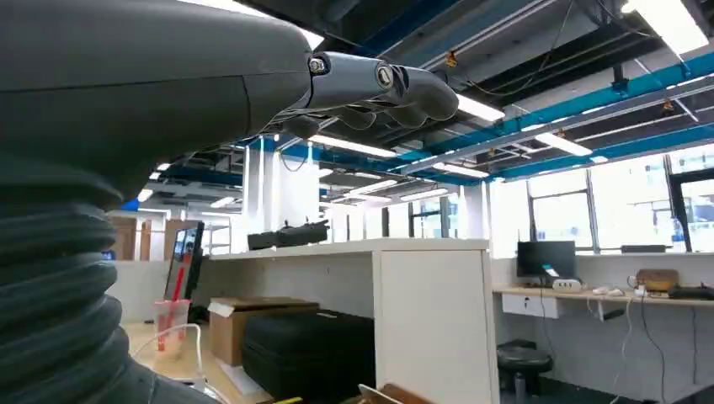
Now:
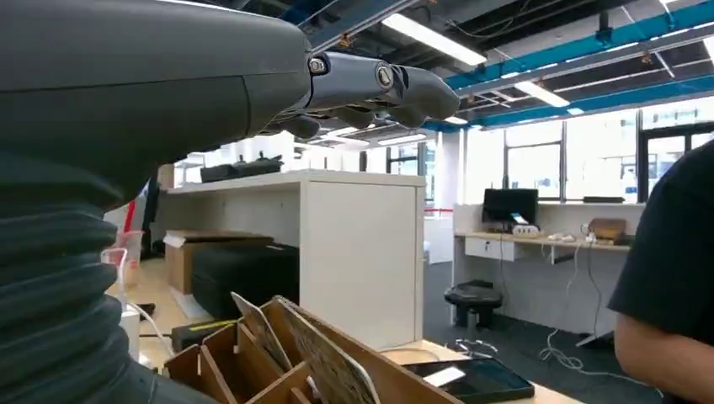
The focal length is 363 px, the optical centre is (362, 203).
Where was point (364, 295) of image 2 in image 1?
[439, 369]
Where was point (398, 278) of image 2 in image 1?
[471, 349]
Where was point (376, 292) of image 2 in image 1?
[451, 366]
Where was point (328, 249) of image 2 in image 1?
[402, 321]
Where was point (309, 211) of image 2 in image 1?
[383, 282]
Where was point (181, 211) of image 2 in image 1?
[218, 276]
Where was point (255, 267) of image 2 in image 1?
[315, 338]
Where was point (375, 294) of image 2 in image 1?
[450, 367]
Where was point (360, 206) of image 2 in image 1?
[431, 274]
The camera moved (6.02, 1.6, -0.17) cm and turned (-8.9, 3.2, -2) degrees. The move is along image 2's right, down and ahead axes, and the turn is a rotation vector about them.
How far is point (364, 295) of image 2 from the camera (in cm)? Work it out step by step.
Same point in image 1: (439, 369)
Lens distortion: small
Without the rotation = (439, 369) rotated by (8.9, -3.2, 2) degrees = (410, 306)
Shift in x = 410 - 364 = 46 px
Pixels from centre = 410 - 362 = 48 px
Depth = (focal length * move right - pixels from centre * move ahead) / shift = (363 * 6.02 - 48 * (-0.17)) / 46 = (2185.26 - (-8.16)) / 46 = 2193.42 / 46 = 47.7 cm
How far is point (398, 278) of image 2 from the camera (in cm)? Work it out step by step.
Same point in image 1: (471, 349)
Lens distortion: small
Without the rotation = (471, 349) rotated by (8.9, -3.2, 2) degrees = (441, 288)
Shift in x = 441 - 398 = 43 px
Pixels from centre = 441 - 362 = 79 px
Depth = (focal length * move right - pixels from centre * move ahead) / shift = (363 * 6.02 - 79 * (-0.17)) / 43 = (2185.26 - (-13.43)) / 43 = 2198.69 / 43 = 51.1 cm
